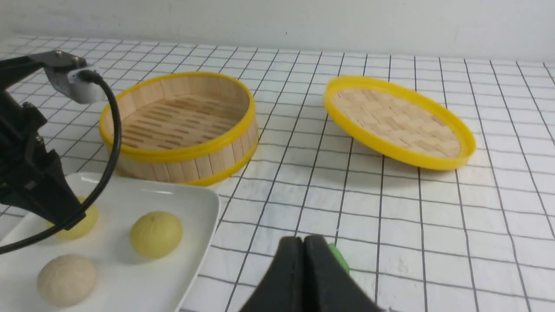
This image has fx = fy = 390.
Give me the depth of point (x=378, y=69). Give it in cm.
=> 78.6 centimetres
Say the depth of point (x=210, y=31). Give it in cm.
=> 90.1 centimetres
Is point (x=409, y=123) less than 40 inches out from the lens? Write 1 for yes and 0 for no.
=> 1
